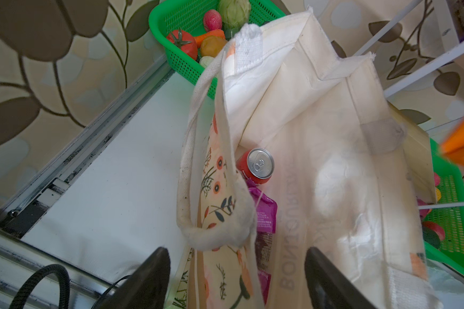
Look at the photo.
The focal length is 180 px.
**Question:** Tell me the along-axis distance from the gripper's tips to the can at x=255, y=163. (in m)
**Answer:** 0.21

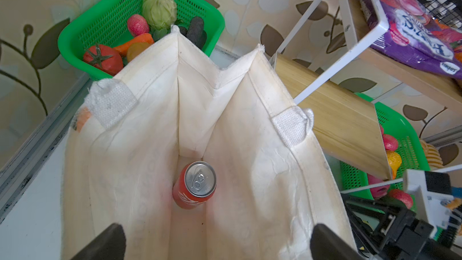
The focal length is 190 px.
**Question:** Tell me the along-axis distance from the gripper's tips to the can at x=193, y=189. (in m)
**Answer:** 0.17

